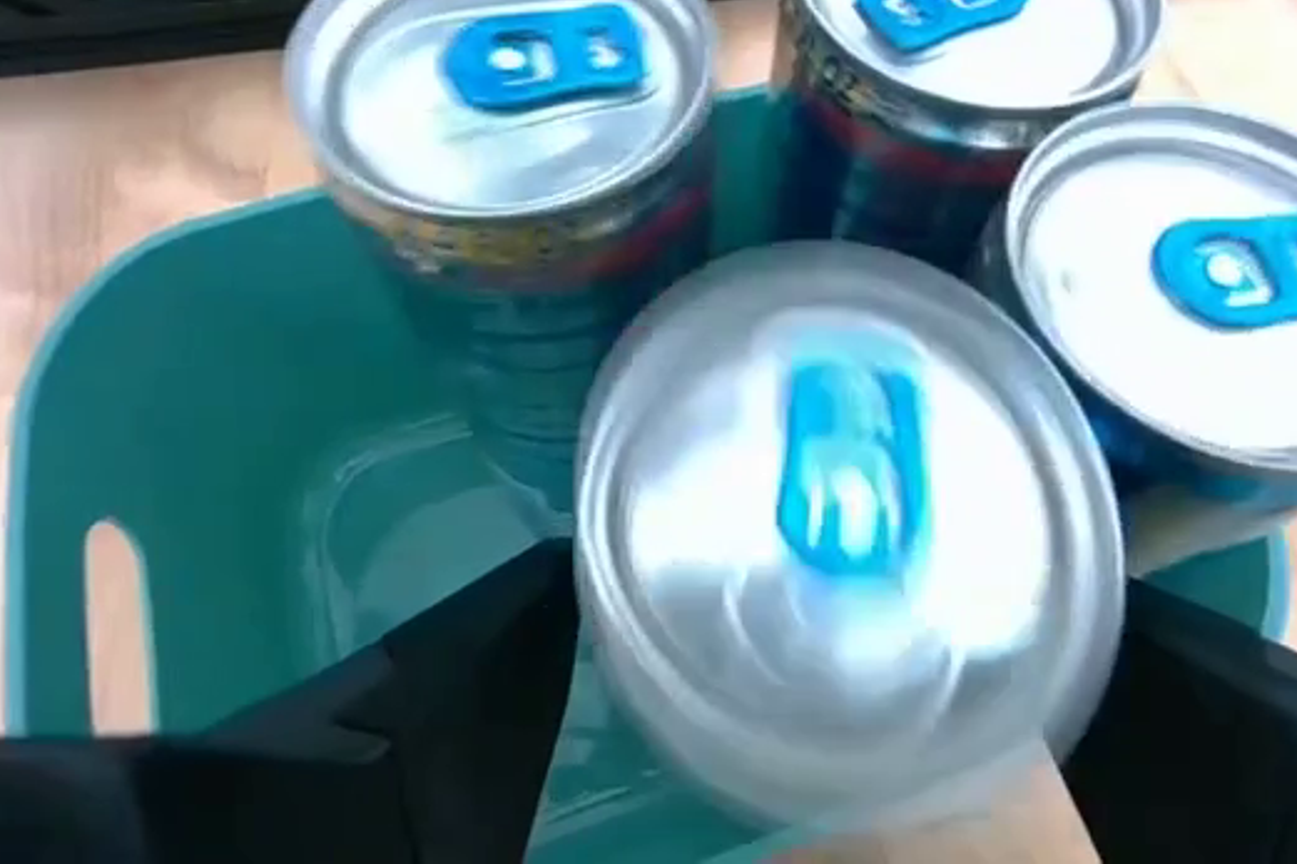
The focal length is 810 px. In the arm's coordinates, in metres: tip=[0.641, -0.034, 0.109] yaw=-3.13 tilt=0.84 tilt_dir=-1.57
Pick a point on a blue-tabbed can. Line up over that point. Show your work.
Blue-tabbed can: pixel (842, 509)
Going straight down, the gripper lands at: (793, 556)
Error right in the picture ~ 0.001 m
Error up in the picture ~ -0.007 m (measured parallel to the ground, though from here the point appears above the landing spot)
Picture right, in the arm's axes = (cos(yaw), sin(yaw)) = (cos(-3.13), sin(-3.13)) = (-1.000, -0.012)
Picture up, in the arm's axes = (-sin(yaw), cos(yaw)) = (0.012, -1.000)
Move = error right * picture right + error up * picture up = 0.001 * (-1.000, -0.012) + (-0.007) * (0.012, -1.000) = (-0.001, 0.007) m
New position = tip + move = (0.641, -0.034) + (-0.001, 0.007) = (0.640, -0.027) m
Distance to move = sqrt((-0.001)**2 + 0.007**2) = 0.007 m
Lined up already (within 0.02 m)? 0.007 < 0.02, so yes
